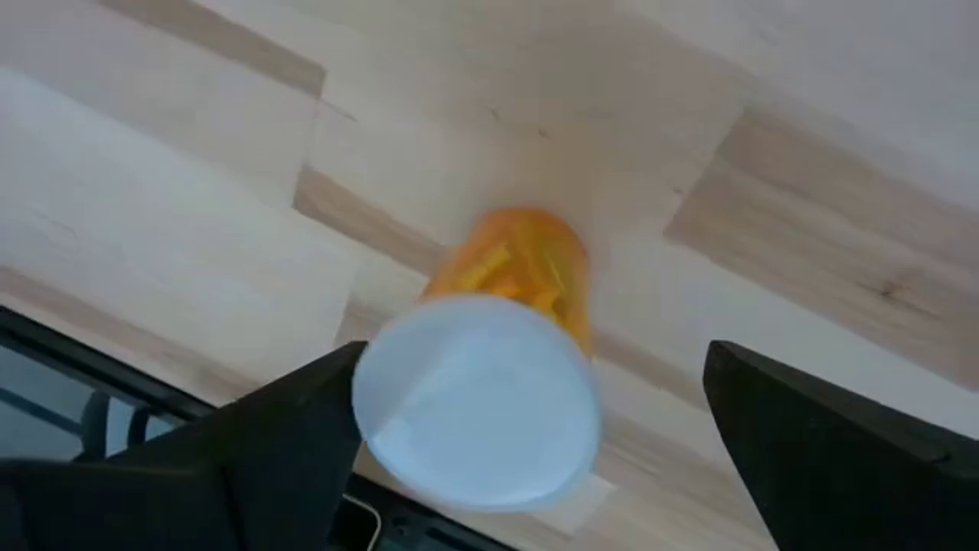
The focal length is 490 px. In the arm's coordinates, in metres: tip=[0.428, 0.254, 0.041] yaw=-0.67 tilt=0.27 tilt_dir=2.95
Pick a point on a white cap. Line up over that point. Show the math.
White cap: at (381, 414)
Spot straight below the gripper: (542, 362)
Offset right in the picture ≈ -0.026 m
Offset up in the picture ≈ 0.002 m
Picture right, in the arm's axes = (cos(yaw), sin(yaw)) = (cos(-0.67), sin(-0.67)) = (0.784, -0.621)
Picture up, in the arm's axes = (-sin(yaw), cos(yaw)) = (0.621, 0.784)
Move = offset right * picture right + offset up * picture up = -0.026 * (0.784, -0.621) + 0.002 * (0.621, 0.784) = (-0.019, 0.018) m
Goal = tip + move = (0.428, 0.254) + (-0.019, 0.018) = (0.409, 0.272) m
Distance to move = sqrt((-0.019)^2 + 0.018^2) = 0.026 m
Lined up to begin with (within 0.02 m)? 0.026 >= 0.02, so no
